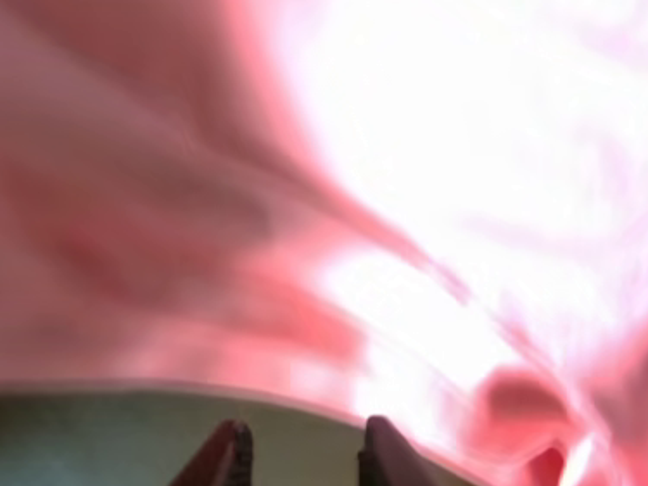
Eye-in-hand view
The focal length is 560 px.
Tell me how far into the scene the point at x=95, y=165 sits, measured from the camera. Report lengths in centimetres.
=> 12.5 cm
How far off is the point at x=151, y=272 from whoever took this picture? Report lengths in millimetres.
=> 131 mm
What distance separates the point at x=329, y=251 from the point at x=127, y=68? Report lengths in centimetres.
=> 7.0 cm
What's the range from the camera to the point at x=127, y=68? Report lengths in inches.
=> 5.1 in
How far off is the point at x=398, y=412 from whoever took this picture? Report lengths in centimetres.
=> 16.8 cm
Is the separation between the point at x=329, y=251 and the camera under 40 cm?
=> yep
